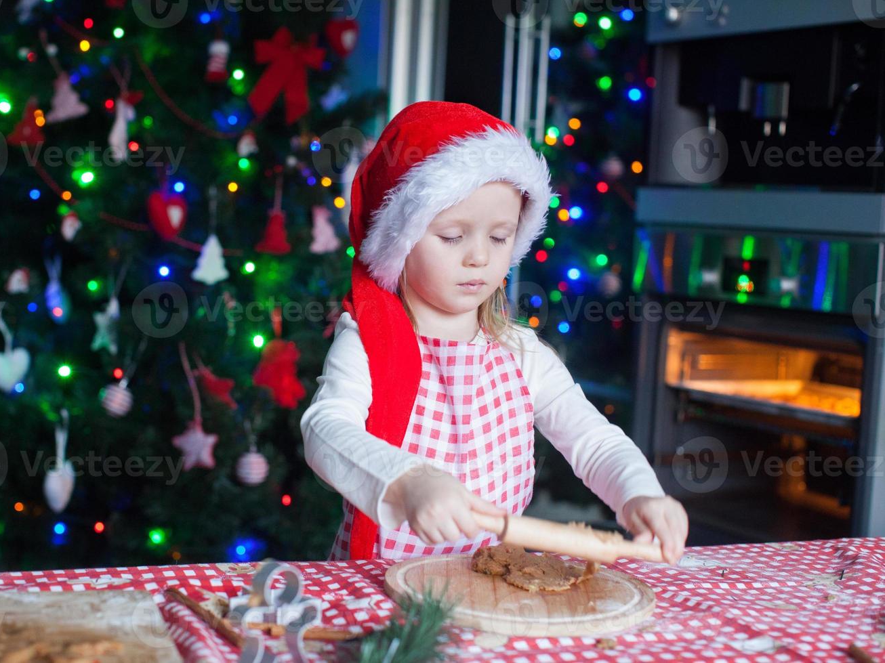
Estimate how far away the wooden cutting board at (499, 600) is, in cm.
96.5
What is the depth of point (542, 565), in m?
1.038
